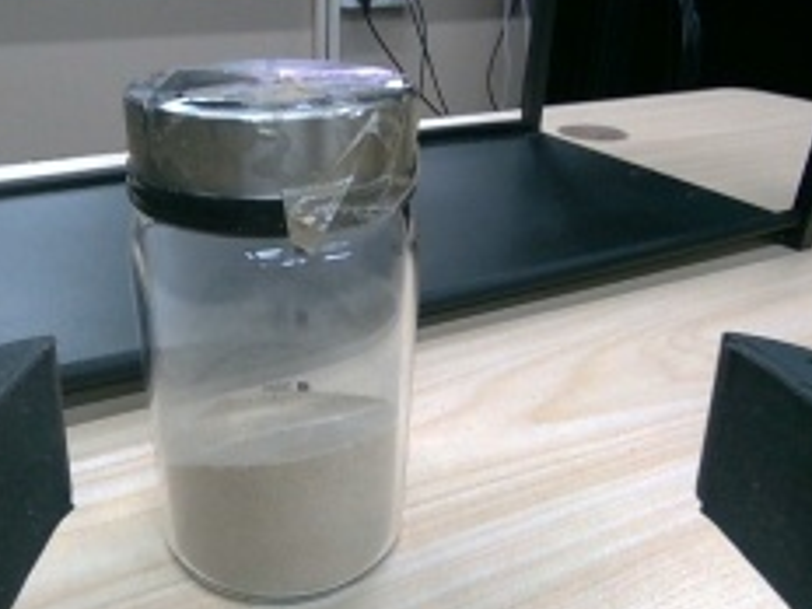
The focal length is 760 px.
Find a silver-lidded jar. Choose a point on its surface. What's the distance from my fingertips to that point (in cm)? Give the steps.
Where the fingertips would meet: pixel (385, 365), depth ≈ 11.4 cm
Silver-lidded jar: pixel (274, 323), depth ≈ 13.4 cm
Ahead = object depth - fingertip depth = 13.4 - 11.4 = 2.0 cm
Right of the fingertips ≈ -1.8 cm
Down from the fingertips ≈ -0.6 cm
Straight-line distance = √(ahead² + right² + down²) = √(2.0² + (-1.8)² + (-0.6)²) = 2.8 cm
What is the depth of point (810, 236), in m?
0.344
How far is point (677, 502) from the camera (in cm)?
19.6
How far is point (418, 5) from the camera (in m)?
1.696
